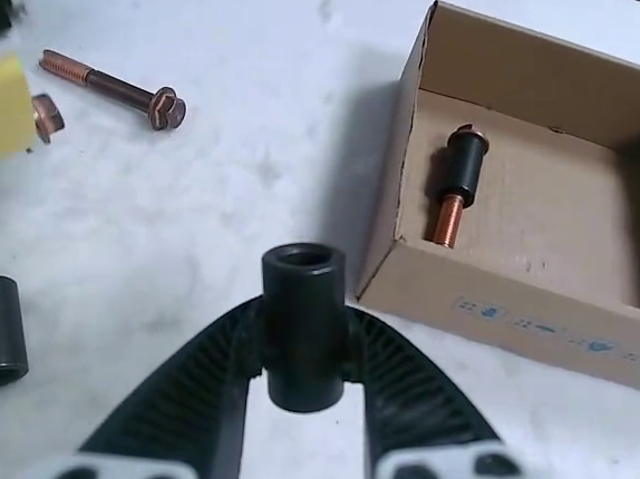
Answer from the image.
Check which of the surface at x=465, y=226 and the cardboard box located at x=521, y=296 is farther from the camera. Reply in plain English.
The surface at x=465, y=226 lies farther out.
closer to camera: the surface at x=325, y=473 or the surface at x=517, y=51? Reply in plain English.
The surface at x=325, y=473 is closest.
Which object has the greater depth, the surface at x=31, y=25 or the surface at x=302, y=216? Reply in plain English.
Looks like the surface at x=31, y=25.
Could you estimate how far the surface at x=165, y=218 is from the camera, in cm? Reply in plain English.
The depth is 20.8 centimeters.
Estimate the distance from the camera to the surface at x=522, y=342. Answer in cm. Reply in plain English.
19.3 centimeters from the camera.
